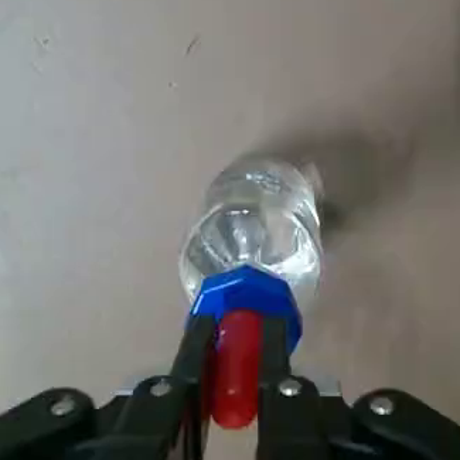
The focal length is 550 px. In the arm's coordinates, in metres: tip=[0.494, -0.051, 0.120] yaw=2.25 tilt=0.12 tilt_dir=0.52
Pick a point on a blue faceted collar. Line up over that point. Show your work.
Blue faceted collar: pixel (248, 293)
Where the gripper would land: (240, 343)
Offset right in the picture ≈ 0.003 m
Offset up in the picture ≈ 0.010 m
Picture right, in the arm's axes = (cos(yaw), sin(yaw)) = (cos(2.25), sin(2.25)) = (-0.628, 0.778)
Picture up, in the arm's axes = (-sin(yaw), cos(yaw)) = (-0.778, -0.628)
Move = offset right · picture right + offset up · picture up = 0.003 · (-0.628, 0.778) + 0.010 · (-0.778, -0.628) = (-0.010, -0.004) m
New position = tip + move = (0.494, -0.051) + (-0.010, -0.004) = (0.484, -0.055) m
Length of the move = √((-0.010)² + (-0.004)²) = 0.011 m
Lined up to begin with (within 0.02 m)? 0.011 < 0.02, so yes
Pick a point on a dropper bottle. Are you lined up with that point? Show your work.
Dropper bottle: pixel (255, 227)
Where the gripper would land: (240, 343)
Offset right in the picture ≈ 0.003 m
Offset up in the picture ≈ 0.013 m
Picture right, in the arm's axes = (cos(yaw), sin(yaw)) = (cos(2.25), sin(2.25)) = (-0.628, 0.778)
Picture up, in the arm's axes = (-sin(yaw), cos(yaw)) = (-0.778, -0.628)
Move = offset right · picture right + offset up · picture up = 0.003 · (-0.628, 0.778) + 0.013 · (-0.778, -0.628) = (-0.012, -0.006) m
New position = tip + move = (0.494, -0.051) + (-0.012, -0.006) = (0.482, -0.057) m
Length of the move = √((-0.012)² + (-0.006)²) = 0.013 m
Lined up (within 0.02 m)? 0.013 < 0.02, so yes
